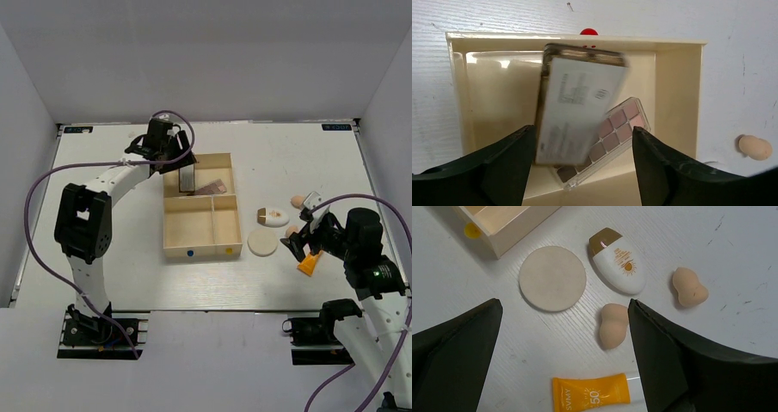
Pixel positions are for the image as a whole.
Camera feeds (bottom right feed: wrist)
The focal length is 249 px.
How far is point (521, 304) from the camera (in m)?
0.32
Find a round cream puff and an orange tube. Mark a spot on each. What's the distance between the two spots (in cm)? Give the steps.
Round cream puff: at (553, 277), depth ≈ 32.6 cm
Orange tube: at (591, 394), depth ≈ 28.2 cm
Offset across the image ≈ 14.2 cm
Depth offset = 32.6 − 28.2 = 4.4 cm
Straight-line distance = √(offset across the image² + depth offset²) = √(14.2² + 4.4²) = 14.9 cm
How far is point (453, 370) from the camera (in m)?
0.09
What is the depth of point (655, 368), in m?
0.10
